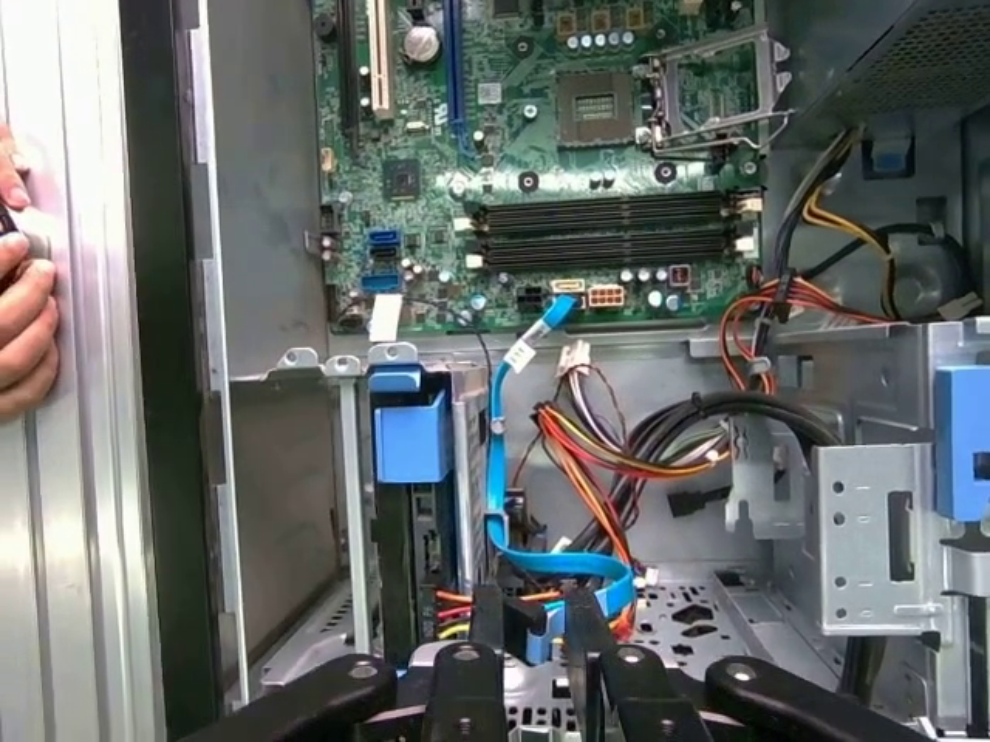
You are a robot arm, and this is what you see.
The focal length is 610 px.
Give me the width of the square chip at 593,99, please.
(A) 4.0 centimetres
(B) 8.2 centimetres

(A) 4.0 centimetres

